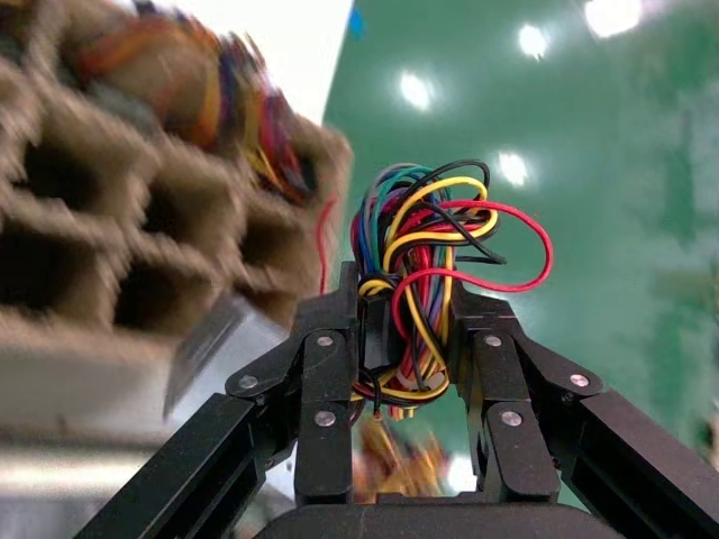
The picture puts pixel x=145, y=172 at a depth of 42.6 cm.
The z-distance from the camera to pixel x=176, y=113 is 48.5 cm.
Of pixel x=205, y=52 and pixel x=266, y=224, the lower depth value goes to pixel x=205, y=52.
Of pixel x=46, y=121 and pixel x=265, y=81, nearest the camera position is pixel x=46, y=121.
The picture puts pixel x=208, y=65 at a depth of 43.2 cm.
